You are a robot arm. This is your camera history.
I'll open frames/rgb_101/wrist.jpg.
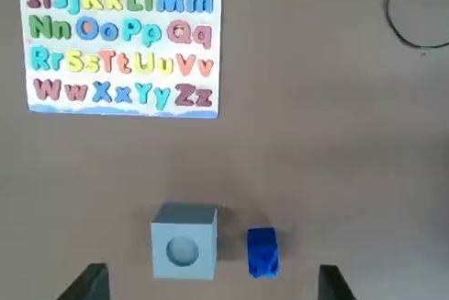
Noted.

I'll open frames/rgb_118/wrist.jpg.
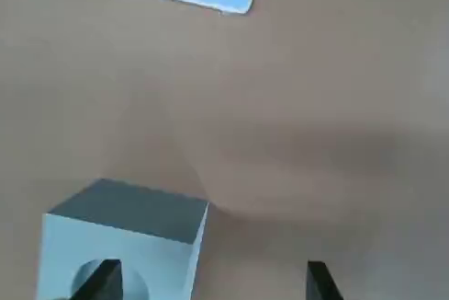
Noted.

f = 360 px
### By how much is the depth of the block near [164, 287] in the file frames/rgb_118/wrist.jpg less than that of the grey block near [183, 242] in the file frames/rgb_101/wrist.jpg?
31.9cm

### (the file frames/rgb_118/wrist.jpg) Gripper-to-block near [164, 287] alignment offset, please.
3.5cm to the left / 3.7cm down

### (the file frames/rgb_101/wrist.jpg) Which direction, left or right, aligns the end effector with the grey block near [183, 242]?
Left

